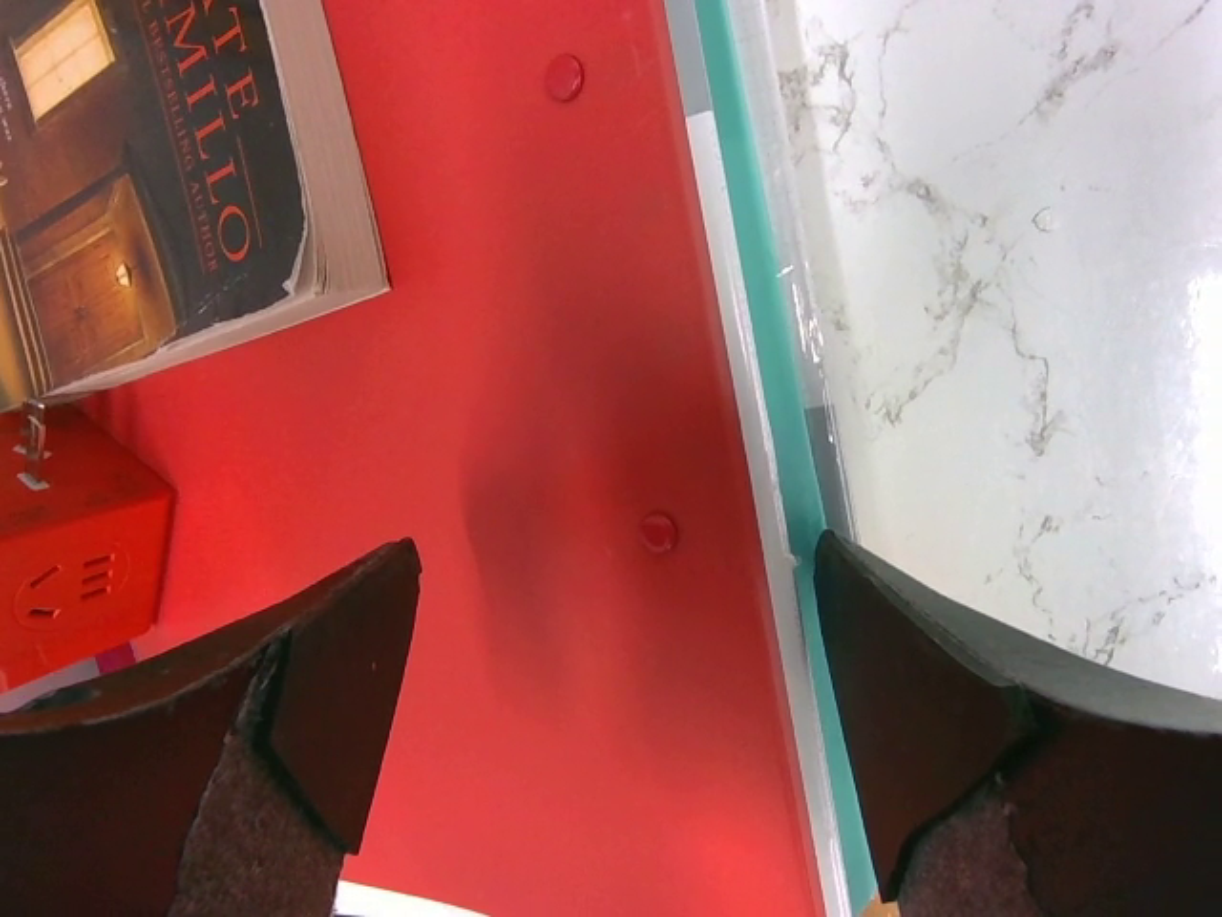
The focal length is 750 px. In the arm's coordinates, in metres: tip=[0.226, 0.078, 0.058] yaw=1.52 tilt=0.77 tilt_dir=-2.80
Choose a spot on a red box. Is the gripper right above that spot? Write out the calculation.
Red box: at (86, 539)
Going straight down, the gripper lands at: (624, 546)
Gap right in the picture: about -0.165 m
Gap up in the picture: about -0.015 m
Picture right, in the arm's axes = (cos(yaw), sin(yaw)) = (cos(1.52), sin(1.52)) = (0.051, 0.999)
Picture up, in the arm's axes = (-sin(yaw), cos(yaw)) = (-0.999, 0.051)
Move = gap right * picture right + gap up * picture up = -0.165 * (0.051, 0.999) + (-0.015) * (-0.999, 0.051) = (0.007, -0.166) m
Target = tip + move = (0.226, 0.078) + (0.007, -0.166) = (0.233, -0.088) m
Distance to move = sqrt(0.007^2 + (-0.166)^2) = 0.166 m
Lined up (within 0.02 m)? 0.166 >= 0.02, so no
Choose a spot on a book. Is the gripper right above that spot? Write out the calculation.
Book: at (188, 211)
Going straight down, the gripper lands at: (624, 546)
Gap right in the picture: about -0.106 m
Gap up in the picture: about 0.072 m
Picture right, in the arm's axes = (cos(yaw), sin(yaw)) = (cos(1.52), sin(1.52)) = (0.051, 0.999)
Picture up, in the arm's axes = (-sin(yaw), cos(yaw)) = (-0.999, 0.051)
Move = gap right * picture right + gap up * picture up = -0.106 * (0.051, 0.999) + 0.072 * (-0.999, 0.051) = (-0.077, -0.102) m
Target = tip + move = (0.226, 0.078) + (-0.077, -0.102) = (0.149, -0.024) m
Distance to move = sqrt((-0.077)^2 + (-0.102)^2) = 0.128 m
Lined up (within 0.02 m)? 0.128 >= 0.02, so no
